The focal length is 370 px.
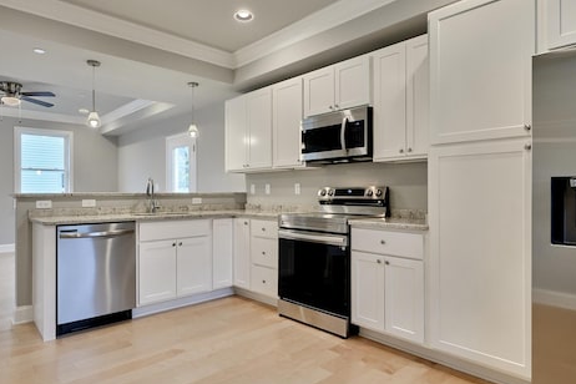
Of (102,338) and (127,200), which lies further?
(127,200)

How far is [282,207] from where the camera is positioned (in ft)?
14.2

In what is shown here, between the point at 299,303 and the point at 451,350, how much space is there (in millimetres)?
1355

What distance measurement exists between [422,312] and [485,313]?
0.42 meters

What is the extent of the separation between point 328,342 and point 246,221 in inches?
62.9

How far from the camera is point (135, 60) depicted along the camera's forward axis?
3.48m

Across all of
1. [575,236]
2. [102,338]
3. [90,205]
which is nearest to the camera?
[575,236]

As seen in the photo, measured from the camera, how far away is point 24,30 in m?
2.82

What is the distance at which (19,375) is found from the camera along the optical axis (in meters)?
2.33

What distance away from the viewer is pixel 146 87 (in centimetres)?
446

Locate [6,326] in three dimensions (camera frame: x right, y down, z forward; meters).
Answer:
(-2.53, 1.20, 3.22)

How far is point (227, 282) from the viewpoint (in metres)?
4.13

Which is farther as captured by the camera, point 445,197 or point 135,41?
point 135,41

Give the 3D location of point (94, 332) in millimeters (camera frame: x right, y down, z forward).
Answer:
(-1677, 1211, 3126)

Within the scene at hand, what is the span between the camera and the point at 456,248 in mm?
2379

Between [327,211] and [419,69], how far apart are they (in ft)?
5.12

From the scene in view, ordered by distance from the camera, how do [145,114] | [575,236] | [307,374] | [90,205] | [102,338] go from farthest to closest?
[145,114] → [90,205] → [102,338] → [307,374] → [575,236]

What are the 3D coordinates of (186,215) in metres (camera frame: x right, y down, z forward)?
(-1.07, 0.24, 3.81)

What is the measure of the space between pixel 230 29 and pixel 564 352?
3.48m

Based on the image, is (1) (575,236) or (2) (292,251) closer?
(1) (575,236)

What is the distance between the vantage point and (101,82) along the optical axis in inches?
169

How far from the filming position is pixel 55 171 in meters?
7.72

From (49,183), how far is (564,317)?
8.69 m
